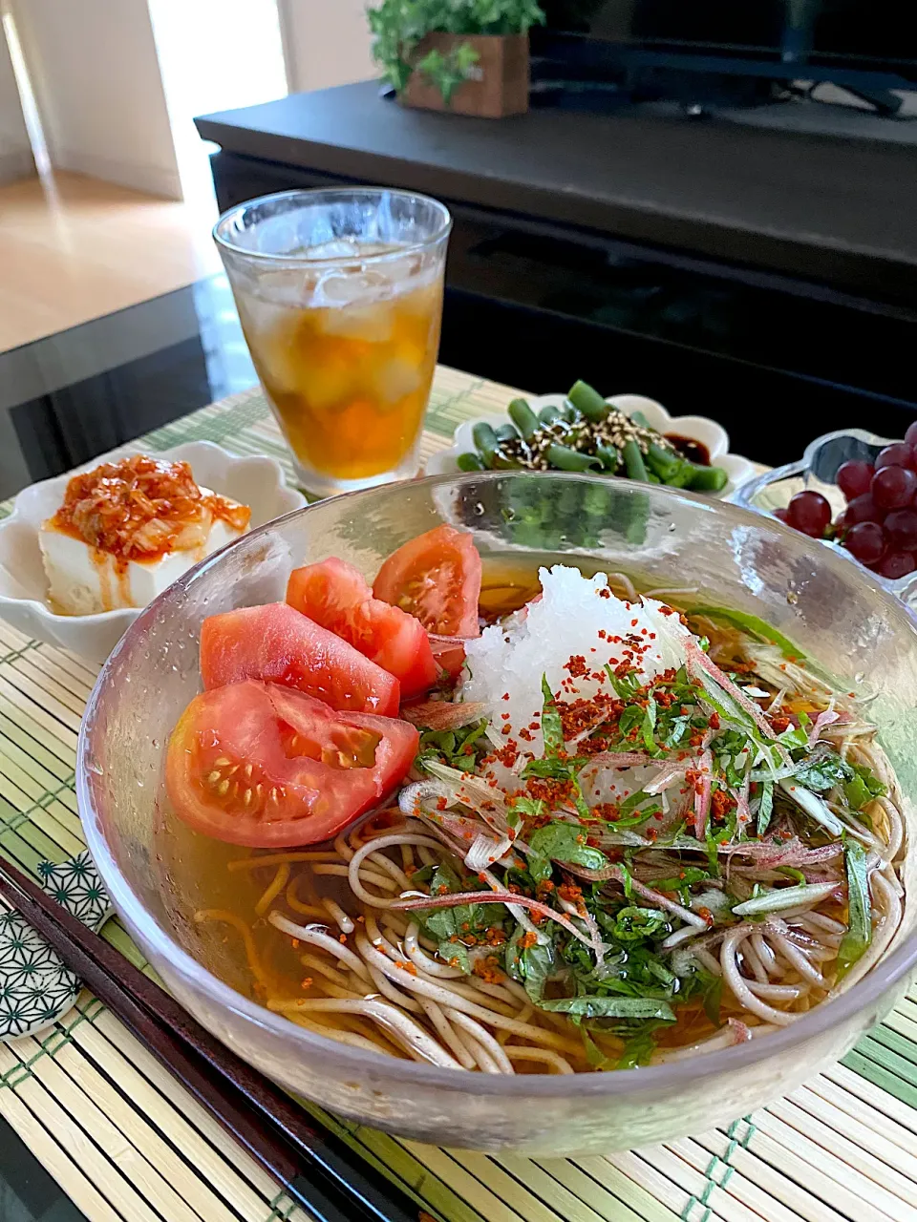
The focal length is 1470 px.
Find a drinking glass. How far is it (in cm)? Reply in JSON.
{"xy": [341, 323], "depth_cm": 48.1}
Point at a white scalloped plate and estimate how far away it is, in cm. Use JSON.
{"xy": [628, 407], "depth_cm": 55.9}
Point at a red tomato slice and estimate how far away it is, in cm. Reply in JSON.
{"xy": [280, 765], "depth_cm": 34.4}
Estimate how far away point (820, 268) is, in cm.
66.3
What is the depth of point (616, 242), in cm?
74.2
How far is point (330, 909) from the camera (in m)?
0.345
